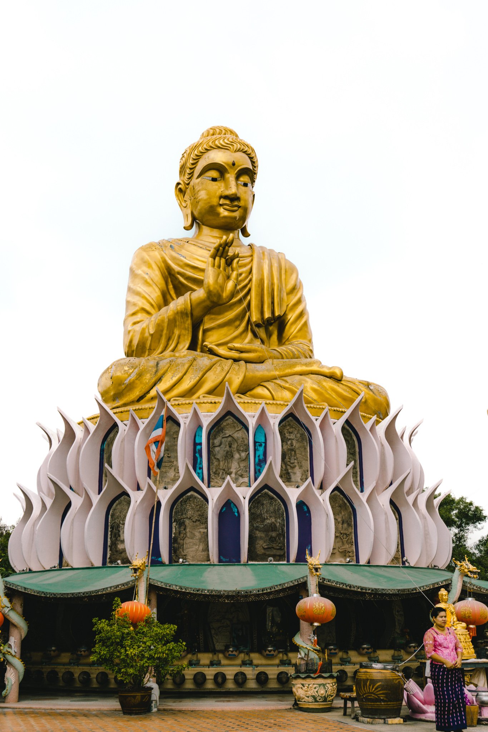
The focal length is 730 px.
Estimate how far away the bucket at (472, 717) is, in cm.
811.7
